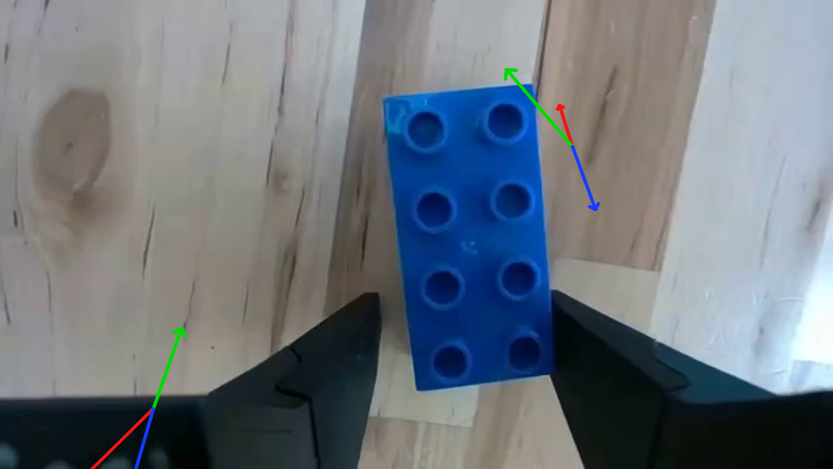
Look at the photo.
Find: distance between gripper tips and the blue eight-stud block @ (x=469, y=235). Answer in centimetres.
2.7 cm
